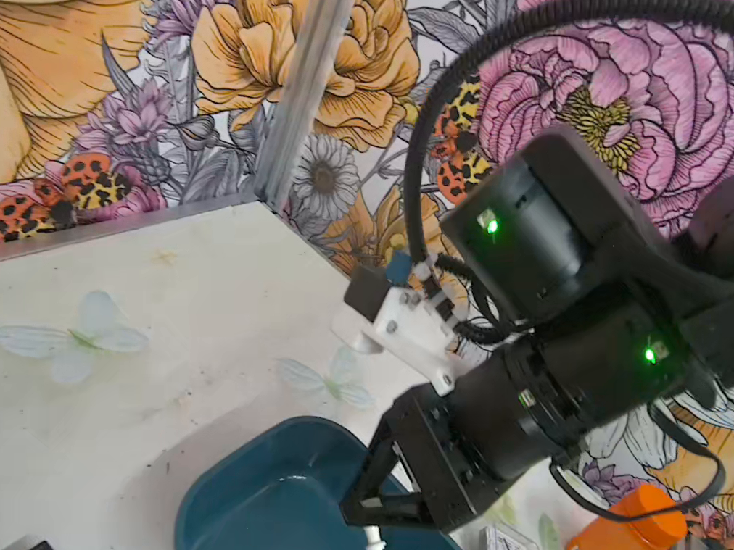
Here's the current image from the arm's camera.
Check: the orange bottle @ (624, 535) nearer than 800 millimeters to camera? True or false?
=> true
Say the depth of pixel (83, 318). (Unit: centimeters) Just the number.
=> 46.9
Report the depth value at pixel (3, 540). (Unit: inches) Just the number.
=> 12.3
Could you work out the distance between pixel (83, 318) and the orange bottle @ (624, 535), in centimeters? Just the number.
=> 54.3
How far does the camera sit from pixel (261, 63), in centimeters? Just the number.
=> 66.5
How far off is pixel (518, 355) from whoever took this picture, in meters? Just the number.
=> 0.239
